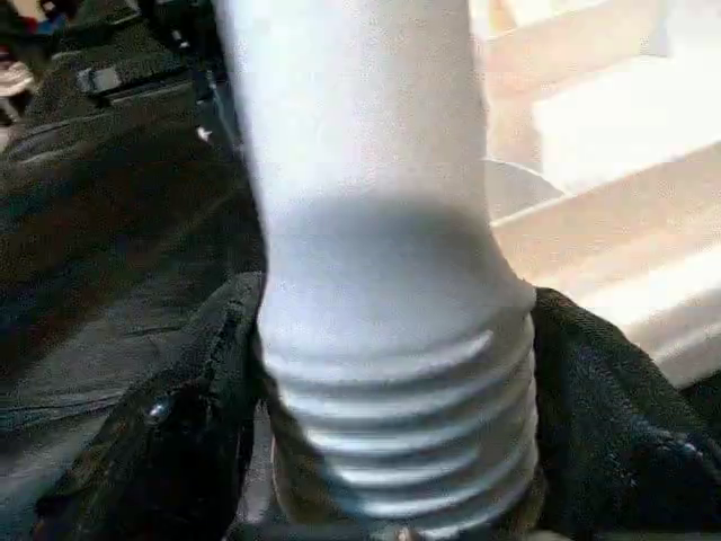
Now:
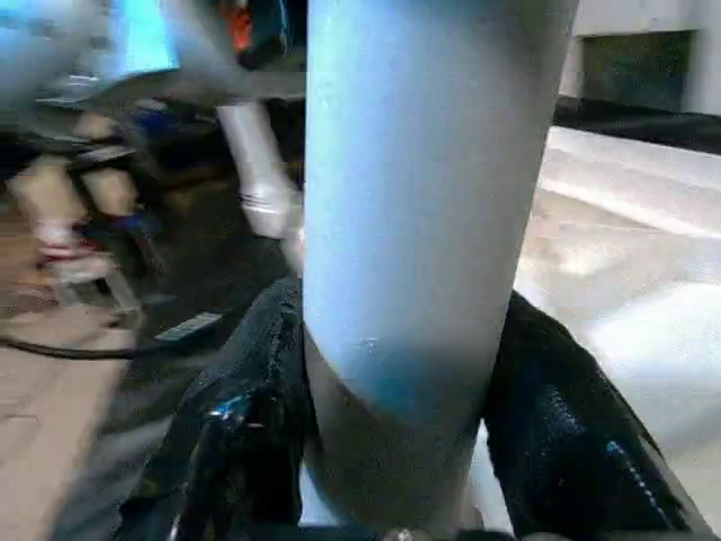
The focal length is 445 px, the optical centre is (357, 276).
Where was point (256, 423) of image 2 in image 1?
on the gripper
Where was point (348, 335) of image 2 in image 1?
moved
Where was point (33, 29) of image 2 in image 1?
out of view
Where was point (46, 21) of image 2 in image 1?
out of view
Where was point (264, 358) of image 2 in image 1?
on the gripper
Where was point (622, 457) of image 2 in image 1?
on the gripper
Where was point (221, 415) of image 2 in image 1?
on the gripper
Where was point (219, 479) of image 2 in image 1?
on the gripper
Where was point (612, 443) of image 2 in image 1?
on the gripper
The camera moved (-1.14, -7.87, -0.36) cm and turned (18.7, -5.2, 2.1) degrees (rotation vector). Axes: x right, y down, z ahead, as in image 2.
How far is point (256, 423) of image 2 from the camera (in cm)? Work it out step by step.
In image 1: it moves with the camera, so can't triangulate
Depth by eye ≈ 6.7 cm
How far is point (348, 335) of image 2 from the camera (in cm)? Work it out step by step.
In image 1: it moved, so can't triangulate
Depth by eye ≈ 7.6 cm
